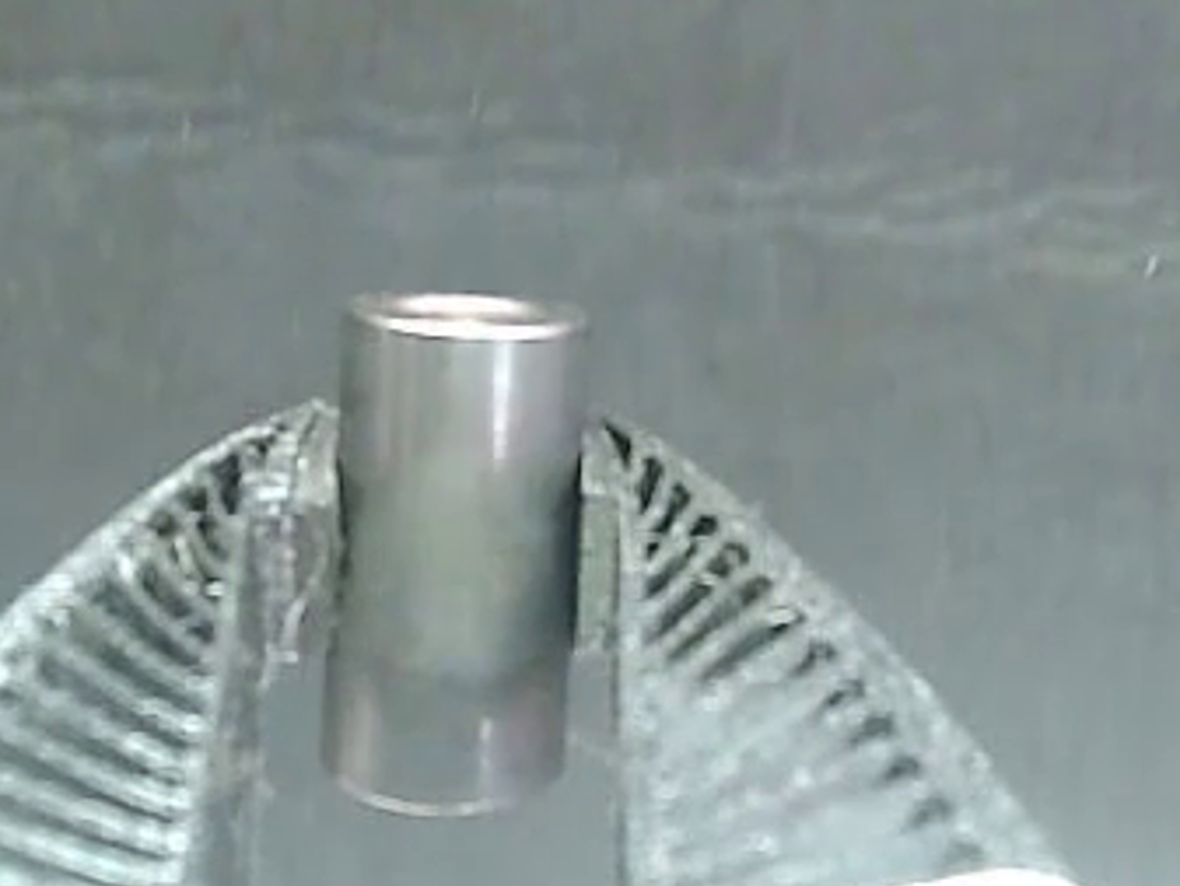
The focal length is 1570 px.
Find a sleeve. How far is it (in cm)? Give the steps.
Location: (463, 555)
Opposite edges: (344, 550), (579, 559)
Apparent span = √((579 - 344)² + (559 - 550)²) = 235 px
Real span ≈ 1.9 cm
Distance = focal length · real span / apparent span = 1570 · 1.9 / 235 = 12.7 cm
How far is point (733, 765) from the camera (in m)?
0.092
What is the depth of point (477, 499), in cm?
12.4
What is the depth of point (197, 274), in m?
0.276
